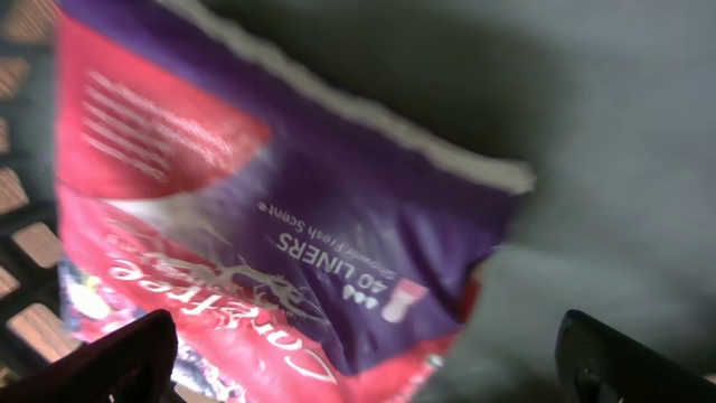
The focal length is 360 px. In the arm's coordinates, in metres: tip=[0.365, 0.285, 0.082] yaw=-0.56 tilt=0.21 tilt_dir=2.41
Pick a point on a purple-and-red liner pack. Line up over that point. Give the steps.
Purple-and-red liner pack: at (280, 213)
Where the gripper would land: (373, 275)
Error right in the picture ≈ -0.031 m
Error up in the picture ≈ 0.019 m
Picture right, in the arm's axes = (cos(yaw), sin(yaw)) = (cos(-0.56), sin(-0.56)) = (0.847, -0.531)
Picture up, in the arm's axes = (-sin(yaw), cos(yaw)) = (0.531, 0.847)
Move = error right · picture right + error up · picture up = -0.031 · (0.847, -0.531) + 0.019 · (0.531, 0.847) = (-0.016, 0.033) m
Target = tip + move = (0.365, 0.285) + (-0.016, 0.033) = (0.349, 0.318) m
Distance to move = √((-0.016)² + 0.033²) = 0.037 m
Already lined up (within 0.02 m)? 0.037 ≥ 0.02, so no
